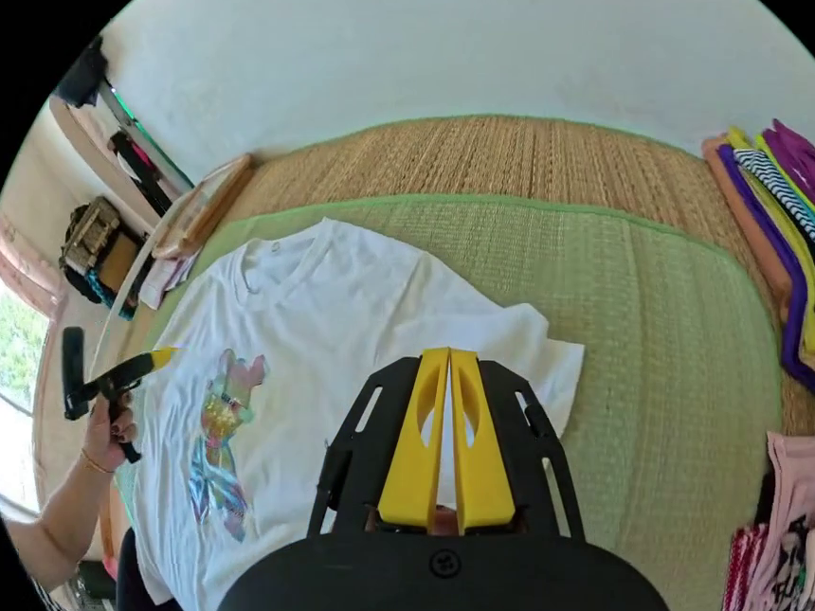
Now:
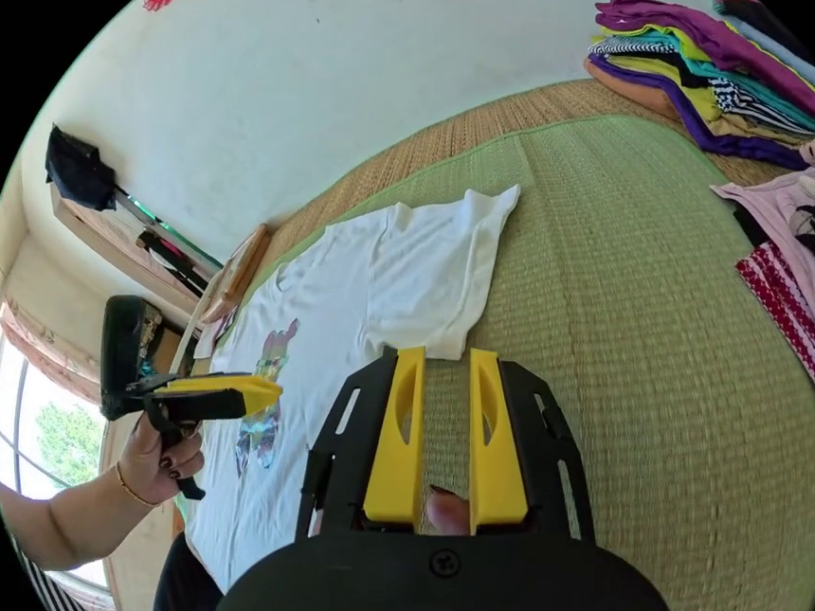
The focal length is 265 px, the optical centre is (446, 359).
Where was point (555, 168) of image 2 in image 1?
[663, 326]
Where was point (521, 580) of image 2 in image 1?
on the gripper
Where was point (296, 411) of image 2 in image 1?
[279, 512]
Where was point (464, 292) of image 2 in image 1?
hidden
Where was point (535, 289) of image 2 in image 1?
[595, 518]
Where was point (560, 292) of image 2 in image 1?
[614, 532]
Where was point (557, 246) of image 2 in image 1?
[633, 473]
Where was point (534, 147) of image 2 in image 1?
[645, 262]
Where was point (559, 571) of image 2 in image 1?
on the gripper
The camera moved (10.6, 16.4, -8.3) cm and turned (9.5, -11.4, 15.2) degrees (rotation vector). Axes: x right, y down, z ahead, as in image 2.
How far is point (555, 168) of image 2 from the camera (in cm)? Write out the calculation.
In image 1: (663, 326)
Lens distortion: too large to triangulate
Estimated depth ≈ 25.0 cm
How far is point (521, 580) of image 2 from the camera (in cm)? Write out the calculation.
In image 1: it moves with the camera, so can't triangulate
Estimated depth ≈ 4.1 cm
